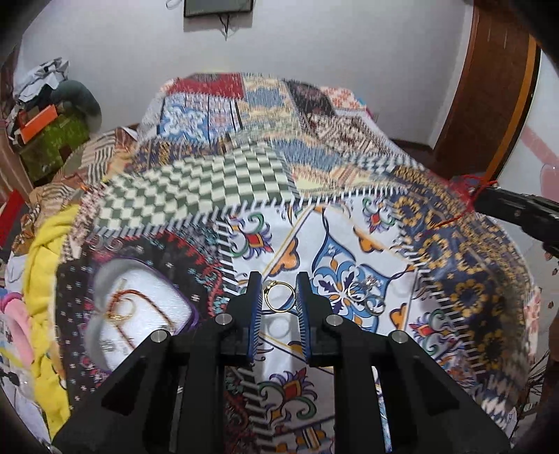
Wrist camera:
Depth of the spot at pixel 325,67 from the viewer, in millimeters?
1159 millimeters
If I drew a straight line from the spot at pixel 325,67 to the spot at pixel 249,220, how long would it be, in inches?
58.2 inches
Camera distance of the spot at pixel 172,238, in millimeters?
201 millimeters
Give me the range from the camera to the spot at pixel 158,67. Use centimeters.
91.5 centimeters
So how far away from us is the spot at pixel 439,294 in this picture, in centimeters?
17.0 centimeters
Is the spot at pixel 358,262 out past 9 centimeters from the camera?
yes
